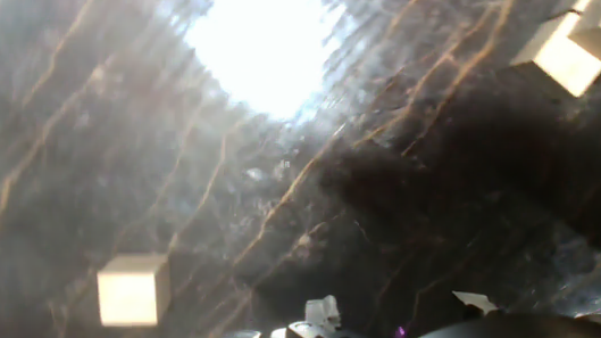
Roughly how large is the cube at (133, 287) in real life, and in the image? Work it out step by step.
Real span ≈ 4.0 cm
Edges: (131, 255), (137, 326)
Span in pixels = √((137 − 131)² + (326 − 255)²) = 71 px
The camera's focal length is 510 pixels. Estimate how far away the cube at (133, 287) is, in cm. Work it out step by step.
Depth = focal length × real span ÷ span in pixels = 510 × 4.0 ÷ 71 = 28.7 cm
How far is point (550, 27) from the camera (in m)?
0.26
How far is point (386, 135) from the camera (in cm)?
28.9
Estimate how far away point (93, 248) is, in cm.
29.8
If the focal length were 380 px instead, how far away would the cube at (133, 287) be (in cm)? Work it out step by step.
Depth = focal length × real span ÷ span in pixels = 380 × 4.0 ÷ 71 = 21.4 cm
